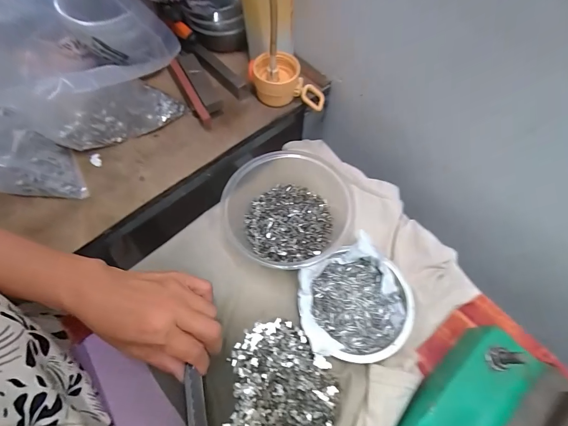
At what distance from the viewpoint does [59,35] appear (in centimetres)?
36.6

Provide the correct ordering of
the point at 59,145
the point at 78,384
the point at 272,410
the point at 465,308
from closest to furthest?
the point at 78,384 < the point at 272,410 < the point at 465,308 < the point at 59,145

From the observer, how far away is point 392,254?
1.265 ft

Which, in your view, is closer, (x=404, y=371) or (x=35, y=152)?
(x=404, y=371)

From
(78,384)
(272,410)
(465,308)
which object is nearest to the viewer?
(78,384)

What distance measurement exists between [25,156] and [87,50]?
15.7 cm

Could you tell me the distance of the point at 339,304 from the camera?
0.347m

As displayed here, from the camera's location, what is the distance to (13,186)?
0.372 m

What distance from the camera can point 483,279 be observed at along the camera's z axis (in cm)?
49.9

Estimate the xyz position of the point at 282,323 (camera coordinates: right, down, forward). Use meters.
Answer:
(-0.001, 0.124, 0.339)

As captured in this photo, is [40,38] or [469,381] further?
[40,38]

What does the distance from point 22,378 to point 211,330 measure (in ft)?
0.410

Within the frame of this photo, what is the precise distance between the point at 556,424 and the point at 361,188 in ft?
0.957

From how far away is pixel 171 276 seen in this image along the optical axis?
0.934 feet

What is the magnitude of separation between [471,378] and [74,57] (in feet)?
1.818

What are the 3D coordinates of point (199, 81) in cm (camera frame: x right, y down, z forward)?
(-11.5, -17.9, 40.9)

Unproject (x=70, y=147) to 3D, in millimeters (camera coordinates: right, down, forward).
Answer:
(-277, -85, 394)

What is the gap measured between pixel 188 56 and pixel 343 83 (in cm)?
23.4

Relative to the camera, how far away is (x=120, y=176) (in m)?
0.392

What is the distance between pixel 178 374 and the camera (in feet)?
0.908

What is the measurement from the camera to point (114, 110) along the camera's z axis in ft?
1.377

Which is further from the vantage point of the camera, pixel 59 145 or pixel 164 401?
pixel 59 145

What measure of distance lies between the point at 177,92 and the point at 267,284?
1.072ft
